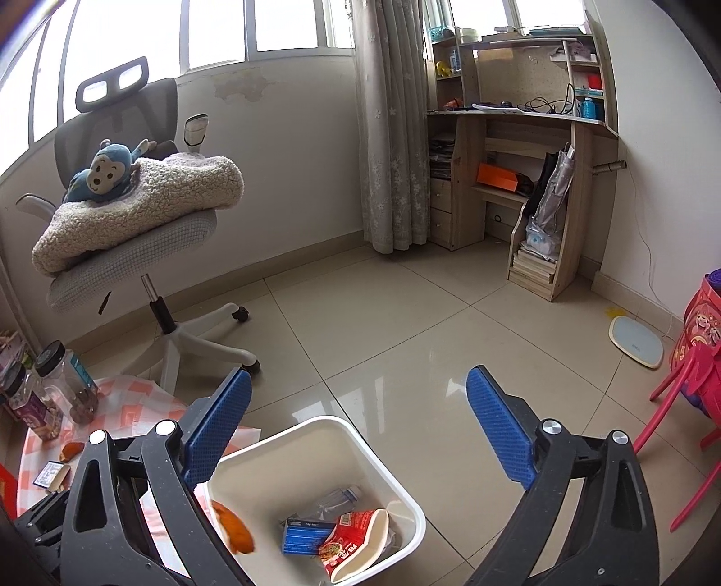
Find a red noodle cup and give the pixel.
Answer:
(356,546)

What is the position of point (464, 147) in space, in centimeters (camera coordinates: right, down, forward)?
(50.4, -71.1, 114.2)

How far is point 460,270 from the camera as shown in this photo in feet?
3.962

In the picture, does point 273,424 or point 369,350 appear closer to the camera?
point 273,424

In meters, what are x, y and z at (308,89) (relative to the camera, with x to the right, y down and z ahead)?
(-0.247, -0.971, 1.036)

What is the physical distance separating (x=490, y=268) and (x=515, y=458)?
1280 mm

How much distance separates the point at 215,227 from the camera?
21.61 inches

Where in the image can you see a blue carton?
(307, 537)

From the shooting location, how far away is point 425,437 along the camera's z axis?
57.5 cm

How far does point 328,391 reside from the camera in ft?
2.379

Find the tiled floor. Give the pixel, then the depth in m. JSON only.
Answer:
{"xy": [406, 316], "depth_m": 0.970}

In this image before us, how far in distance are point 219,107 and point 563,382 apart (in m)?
1.626

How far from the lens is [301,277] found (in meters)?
1.287

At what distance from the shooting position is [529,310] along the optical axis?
907mm

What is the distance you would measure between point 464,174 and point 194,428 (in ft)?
4.672

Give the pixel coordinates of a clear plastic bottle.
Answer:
(338, 498)

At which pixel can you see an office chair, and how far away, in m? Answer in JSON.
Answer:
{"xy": [135, 235], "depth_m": 0.415}

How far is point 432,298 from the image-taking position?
105.1 centimetres

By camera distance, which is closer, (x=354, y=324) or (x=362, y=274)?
(x=354, y=324)

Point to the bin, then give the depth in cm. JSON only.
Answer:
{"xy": [406, 505], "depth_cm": 23.8}

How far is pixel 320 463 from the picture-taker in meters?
0.372

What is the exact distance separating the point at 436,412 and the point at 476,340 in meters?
0.302

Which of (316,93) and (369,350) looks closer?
(369,350)
